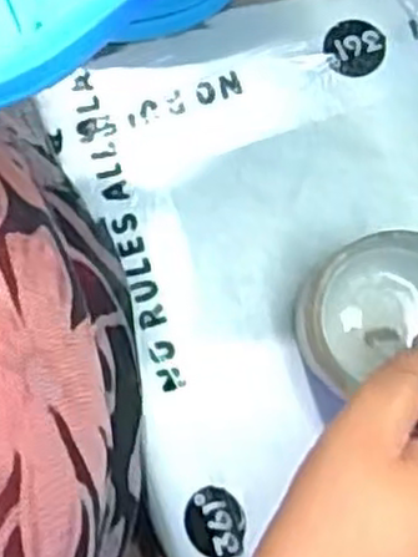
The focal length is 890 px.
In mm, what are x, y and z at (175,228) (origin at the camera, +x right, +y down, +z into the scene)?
(-18, -26, 464)

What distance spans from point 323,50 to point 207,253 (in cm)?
12.8

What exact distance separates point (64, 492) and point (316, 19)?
289mm

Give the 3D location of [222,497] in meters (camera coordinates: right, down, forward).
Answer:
(0.006, 0.105, 0.453)

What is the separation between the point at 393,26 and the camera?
1.574ft

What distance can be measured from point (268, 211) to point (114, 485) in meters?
0.158

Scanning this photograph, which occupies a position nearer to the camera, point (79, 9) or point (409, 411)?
point (79, 9)

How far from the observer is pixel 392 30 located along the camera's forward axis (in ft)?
1.574

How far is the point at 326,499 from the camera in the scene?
0.322 m

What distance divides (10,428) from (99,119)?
8.44 inches

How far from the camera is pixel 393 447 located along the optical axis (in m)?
0.328

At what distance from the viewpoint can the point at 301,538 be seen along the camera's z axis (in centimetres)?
31.9

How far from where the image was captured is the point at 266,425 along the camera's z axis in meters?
0.455

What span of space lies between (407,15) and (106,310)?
0.229m

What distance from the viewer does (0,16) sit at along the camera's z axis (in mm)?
278

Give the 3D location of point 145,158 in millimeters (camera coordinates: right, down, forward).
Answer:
(-34, -63, 467)

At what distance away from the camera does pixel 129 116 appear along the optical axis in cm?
47.0

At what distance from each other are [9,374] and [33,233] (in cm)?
6.2

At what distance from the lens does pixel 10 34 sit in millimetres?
277
